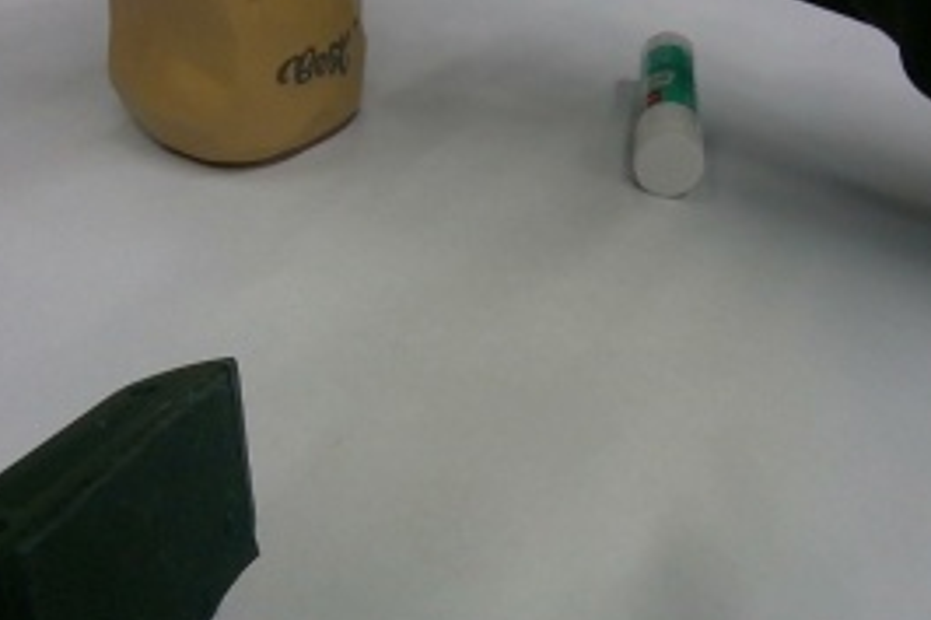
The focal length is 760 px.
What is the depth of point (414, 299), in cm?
22.5
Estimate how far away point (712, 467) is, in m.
0.201
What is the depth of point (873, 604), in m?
0.180
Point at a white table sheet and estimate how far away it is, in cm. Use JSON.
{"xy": [509, 376], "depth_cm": 21.0}
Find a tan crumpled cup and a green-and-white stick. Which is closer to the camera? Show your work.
Tan crumpled cup: at (239, 47), depth ≈ 22.6 cm
Green-and-white stick: at (666, 110), depth ≈ 28.5 cm
Comparison: 22.6 < 28.5
Closer: tan crumpled cup
